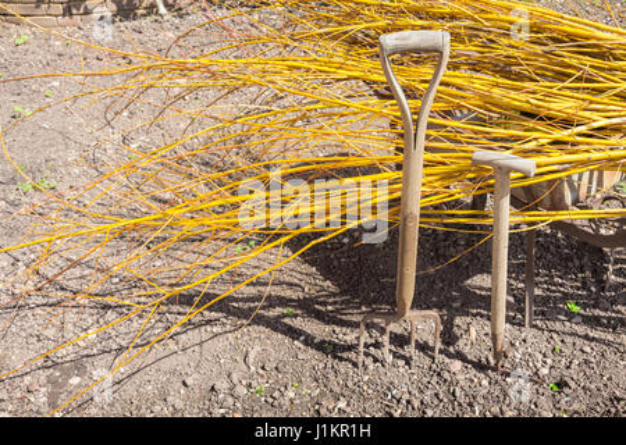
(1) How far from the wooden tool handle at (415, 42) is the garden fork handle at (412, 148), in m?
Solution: approximately 0.259 m
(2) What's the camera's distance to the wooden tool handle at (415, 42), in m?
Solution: approximately 1.992 m
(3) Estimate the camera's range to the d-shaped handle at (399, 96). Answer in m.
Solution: approximately 2.032 m
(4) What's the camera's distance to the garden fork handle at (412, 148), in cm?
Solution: approximately 206.4 cm
